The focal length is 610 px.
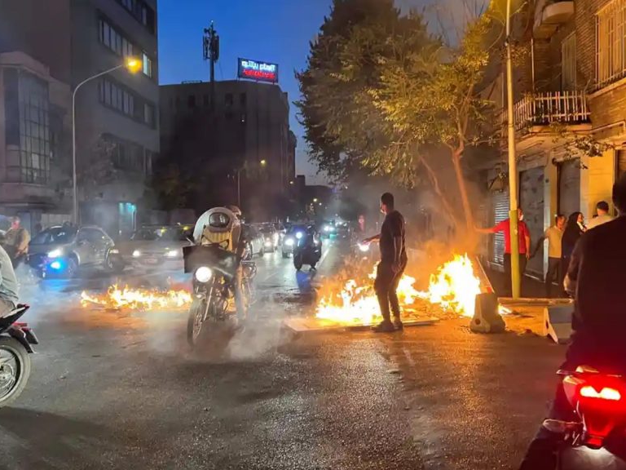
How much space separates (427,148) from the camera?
1692 centimetres

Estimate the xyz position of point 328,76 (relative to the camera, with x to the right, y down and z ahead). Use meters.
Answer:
(0.44, -4.62, 17.89)

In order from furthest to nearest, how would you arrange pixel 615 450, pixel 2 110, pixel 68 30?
pixel 68 30
pixel 2 110
pixel 615 450

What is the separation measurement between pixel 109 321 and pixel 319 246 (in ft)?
37.2

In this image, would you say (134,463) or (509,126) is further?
(509,126)

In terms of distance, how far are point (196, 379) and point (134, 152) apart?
39043 millimetres

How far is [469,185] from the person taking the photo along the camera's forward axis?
2249cm

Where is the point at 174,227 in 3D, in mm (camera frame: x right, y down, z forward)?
(-4697, -261, 20747)

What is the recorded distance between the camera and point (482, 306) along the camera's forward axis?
8.65 meters

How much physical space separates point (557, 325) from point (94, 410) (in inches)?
228

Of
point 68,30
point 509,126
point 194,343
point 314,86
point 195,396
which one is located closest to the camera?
point 195,396

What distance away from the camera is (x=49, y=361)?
23.7 ft

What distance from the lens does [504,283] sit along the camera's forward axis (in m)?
15.6

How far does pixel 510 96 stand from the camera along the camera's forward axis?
38.3ft

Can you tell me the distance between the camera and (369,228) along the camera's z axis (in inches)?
1478

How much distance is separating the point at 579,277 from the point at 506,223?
9.70 m

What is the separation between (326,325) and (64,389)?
13.1 feet

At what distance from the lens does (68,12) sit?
33.2 m

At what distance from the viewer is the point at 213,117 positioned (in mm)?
76327

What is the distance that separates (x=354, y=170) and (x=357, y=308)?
16.2m

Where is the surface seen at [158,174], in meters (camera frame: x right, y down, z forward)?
(-10.72, -4.21, 42.58)

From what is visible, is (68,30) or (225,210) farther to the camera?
(68,30)

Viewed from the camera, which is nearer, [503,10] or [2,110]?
[503,10]
